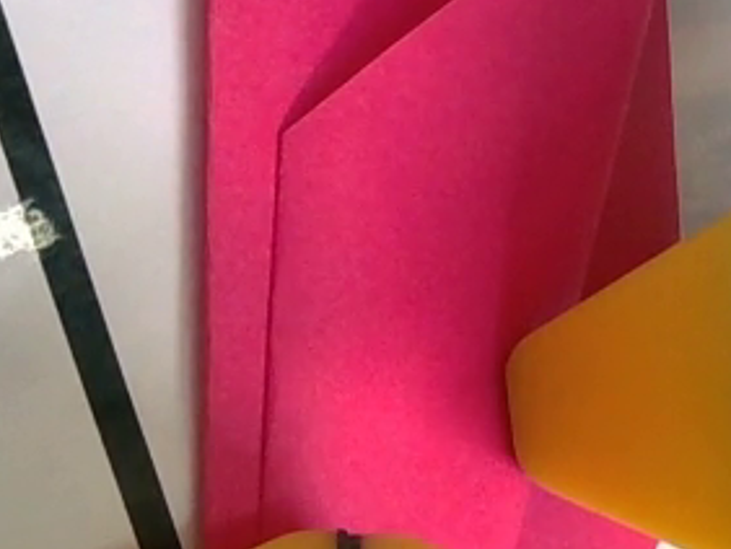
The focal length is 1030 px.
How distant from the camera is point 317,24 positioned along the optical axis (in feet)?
0.35

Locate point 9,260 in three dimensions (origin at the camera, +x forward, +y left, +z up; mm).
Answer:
(81, 29, 1)

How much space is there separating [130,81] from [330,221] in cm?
2.5

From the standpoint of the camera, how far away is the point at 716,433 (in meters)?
0.10

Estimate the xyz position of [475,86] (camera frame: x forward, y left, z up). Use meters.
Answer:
(0.122, -0.013, 0.023)

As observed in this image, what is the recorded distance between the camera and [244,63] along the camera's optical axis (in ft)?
0.33

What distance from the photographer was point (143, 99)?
0.09 metres

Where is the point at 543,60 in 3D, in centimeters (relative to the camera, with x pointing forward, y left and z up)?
(13.2, -2.3, 2.8)

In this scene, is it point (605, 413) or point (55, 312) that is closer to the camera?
point (55, 312)

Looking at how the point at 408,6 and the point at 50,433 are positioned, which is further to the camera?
the point at 408,6

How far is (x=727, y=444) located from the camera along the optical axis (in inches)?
3.70

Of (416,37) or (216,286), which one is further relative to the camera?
(416,37)

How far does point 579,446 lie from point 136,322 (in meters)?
0.05

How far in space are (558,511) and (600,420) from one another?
0.03 m

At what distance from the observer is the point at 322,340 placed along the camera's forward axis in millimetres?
104

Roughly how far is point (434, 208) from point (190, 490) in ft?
0.14

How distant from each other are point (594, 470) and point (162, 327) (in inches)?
1.92

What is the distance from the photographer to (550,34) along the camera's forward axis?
0.13m

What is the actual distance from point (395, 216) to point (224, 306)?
0.02m

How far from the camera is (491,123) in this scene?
124 millimetres

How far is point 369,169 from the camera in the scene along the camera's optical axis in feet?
0.35
